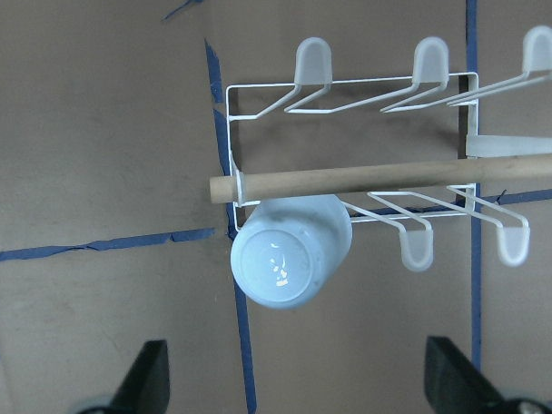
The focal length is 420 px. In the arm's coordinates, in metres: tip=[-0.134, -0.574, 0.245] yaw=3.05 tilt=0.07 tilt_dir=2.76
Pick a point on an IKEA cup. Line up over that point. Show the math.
IKEA cup: pixel (292, 241)
Going straight down, the gripper lands at: (278, 294)
Error right in the picture ≈ 0.007 m
Error up in the picture ≈ 0.028 m
Picture right, in the arm's axes = (cos(yaw), sin(yaw)) = (cos(3.05), sin(3.05)) = (-0.996, 0.091)
Picture up, in the arm's axes = (-sin(yaw), cos(yaw)) = (-0.091, -0.996)
Move = error right × picture right + error up × picture up = 0.007 × (-0.996, 0.091) + 0.028 × (-0.091, -0.996) = (-0.010, -0.027) m
Target = tip + move = (-0.134, -0.574) + (-0.010, -0.027) = (-0.144, -0.601) m
Length of the move = √((-0.010)² + (-0.027)²) = 0.029 m
Lined up already (within 0.02 m)? 0.029 ≥ 0.02, so no
